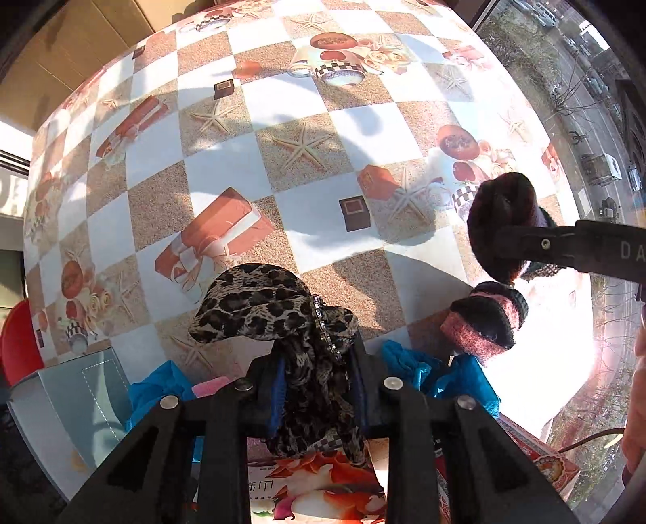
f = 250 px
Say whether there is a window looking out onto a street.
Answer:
Yes, a window on the right looks out onto a street.
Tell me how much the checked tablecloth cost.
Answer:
I can't tell the tablecloth's price from the photo.
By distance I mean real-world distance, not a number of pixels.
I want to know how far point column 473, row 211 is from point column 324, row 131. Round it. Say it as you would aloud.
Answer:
thirteen centimetres
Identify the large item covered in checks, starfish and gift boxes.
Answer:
It's a patterned tablecloth covering the table.
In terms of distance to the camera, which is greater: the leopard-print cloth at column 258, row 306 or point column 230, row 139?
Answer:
point column 230, row 139
